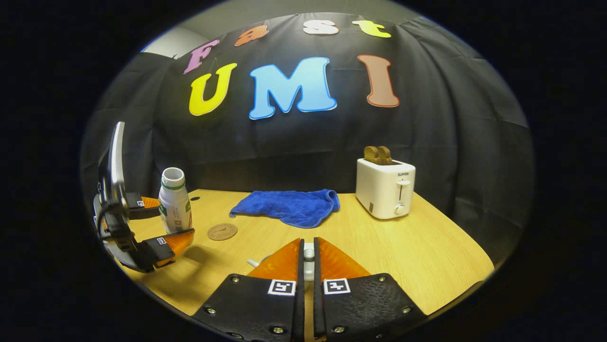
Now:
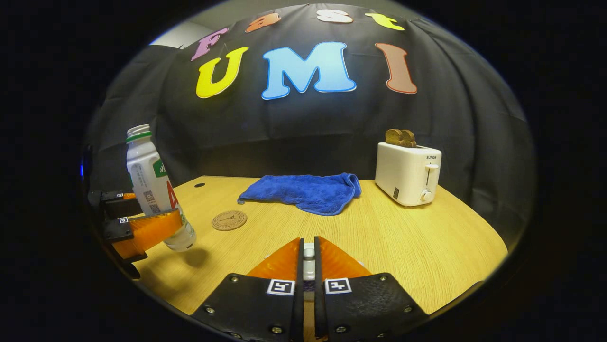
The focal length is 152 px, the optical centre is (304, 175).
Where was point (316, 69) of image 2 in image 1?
[299, 88]
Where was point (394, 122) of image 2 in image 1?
[375, 137]
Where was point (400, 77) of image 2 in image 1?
[381, 90]
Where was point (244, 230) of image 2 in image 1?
[235, 240]
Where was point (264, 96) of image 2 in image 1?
[252, 116]
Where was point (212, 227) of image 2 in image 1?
[208, 237]
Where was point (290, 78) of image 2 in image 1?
[275, 98]
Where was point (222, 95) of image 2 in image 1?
[213, 113]
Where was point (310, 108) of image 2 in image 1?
[294, 127]
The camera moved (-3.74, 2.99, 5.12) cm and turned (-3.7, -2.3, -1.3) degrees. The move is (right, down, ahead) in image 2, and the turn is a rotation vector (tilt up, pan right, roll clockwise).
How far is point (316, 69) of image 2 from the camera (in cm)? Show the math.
Match in image 1: (299, 88)
Lens distortion: too large to triangulate
Estimated depth ≈ 47.6 cm
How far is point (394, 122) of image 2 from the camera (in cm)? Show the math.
Match in image 1: (375, 137)
Lens distortion: too large to triangulate
Estimated depth ≈ 49.7 cm
